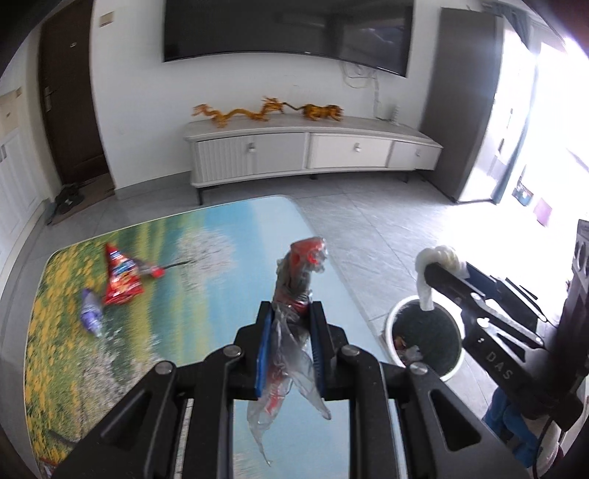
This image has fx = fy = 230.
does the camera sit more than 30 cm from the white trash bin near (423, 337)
Yes.
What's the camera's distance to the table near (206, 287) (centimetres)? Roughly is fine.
29 cm.
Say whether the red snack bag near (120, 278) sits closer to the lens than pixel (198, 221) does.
Yes.
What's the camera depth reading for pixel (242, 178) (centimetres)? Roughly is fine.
116 cm.
